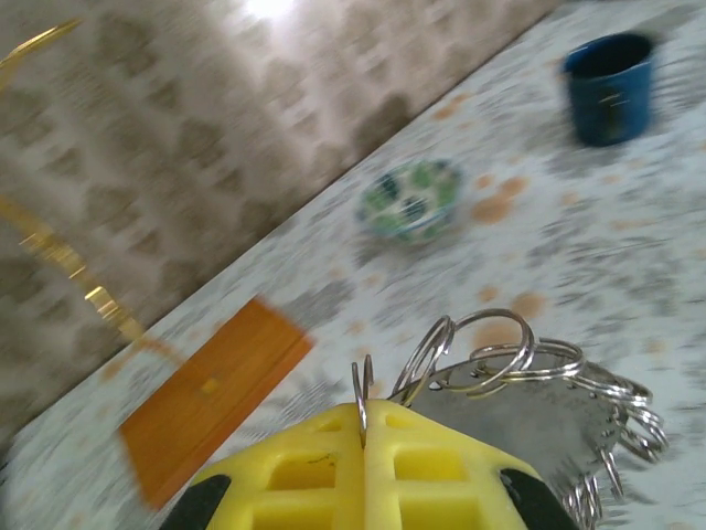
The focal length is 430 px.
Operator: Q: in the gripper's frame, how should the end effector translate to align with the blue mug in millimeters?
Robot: right: 239 mm, then up: 51 mm
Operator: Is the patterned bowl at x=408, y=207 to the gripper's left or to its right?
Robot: right
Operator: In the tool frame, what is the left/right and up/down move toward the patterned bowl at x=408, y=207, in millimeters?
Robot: right: 59 mm, then down: 92 mm
